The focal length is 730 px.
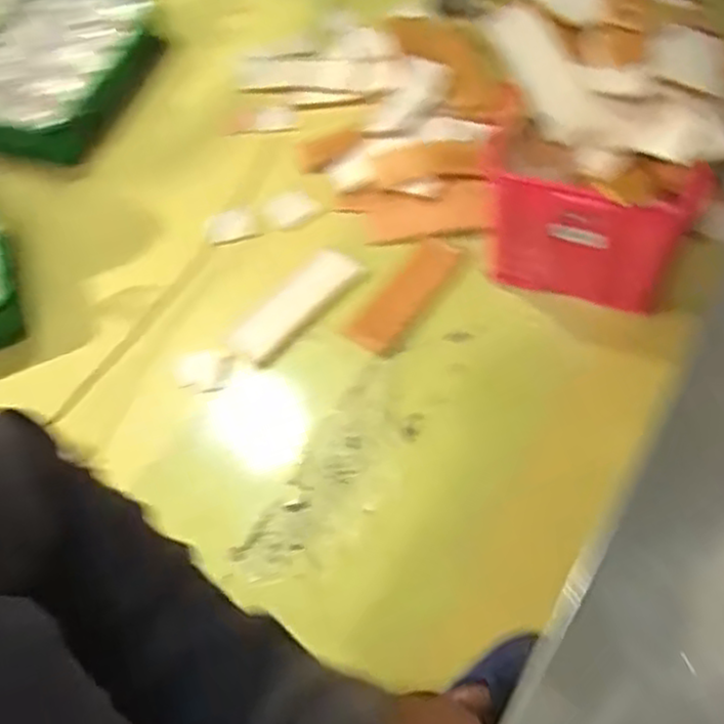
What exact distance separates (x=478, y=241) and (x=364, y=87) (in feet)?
2.36

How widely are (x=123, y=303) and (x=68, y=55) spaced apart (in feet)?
2.51

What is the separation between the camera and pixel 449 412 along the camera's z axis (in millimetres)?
1635

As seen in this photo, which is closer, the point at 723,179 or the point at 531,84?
the point at 723,179

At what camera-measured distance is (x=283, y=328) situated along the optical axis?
6.044 ft

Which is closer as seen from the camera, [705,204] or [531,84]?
[705,204]

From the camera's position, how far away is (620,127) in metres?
1.46

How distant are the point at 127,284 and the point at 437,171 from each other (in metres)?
0.86

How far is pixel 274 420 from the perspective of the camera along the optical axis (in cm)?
169.1

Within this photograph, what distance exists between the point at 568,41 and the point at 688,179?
55.0 centimetres

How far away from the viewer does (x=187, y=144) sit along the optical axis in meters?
2.11

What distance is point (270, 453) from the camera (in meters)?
1.65

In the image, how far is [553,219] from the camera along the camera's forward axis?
61.87 inches

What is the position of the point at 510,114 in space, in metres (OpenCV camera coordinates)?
(0.392, -0.657, 1.860)

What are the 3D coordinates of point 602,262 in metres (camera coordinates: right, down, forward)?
(0.532, -0.221, 1.554)

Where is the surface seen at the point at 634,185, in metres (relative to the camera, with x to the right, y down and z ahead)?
(0.565, -0.367, 1.440)

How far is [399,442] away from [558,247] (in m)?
0.56

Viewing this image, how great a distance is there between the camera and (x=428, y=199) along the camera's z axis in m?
1.89

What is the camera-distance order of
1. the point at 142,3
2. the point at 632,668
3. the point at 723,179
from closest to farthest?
the point at 632,668 → the point at 723,179 → the point at 142,3

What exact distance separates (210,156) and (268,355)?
67.0cm

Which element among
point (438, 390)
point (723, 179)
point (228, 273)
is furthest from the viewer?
point (228, 273)

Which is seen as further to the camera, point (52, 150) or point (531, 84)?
point (52, 150)

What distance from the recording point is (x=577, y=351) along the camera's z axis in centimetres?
157.4
